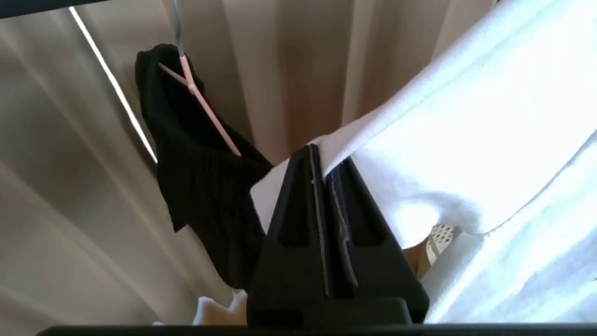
Prompt: Is the point at (193,18) or is the point at (227,93) the farther one from the camera? Return JSON.
Response: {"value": "point at (227,93)"}

Prompt: Looking at this photo, what's the depth of the point at (240,118)? Answer in mm. Return JSON.
Response: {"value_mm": 603}

Prompt: I'm wondering how far the point at (240,118) is from the point at (227,93). Answer in mm. Return JSON.
Response: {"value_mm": 63}

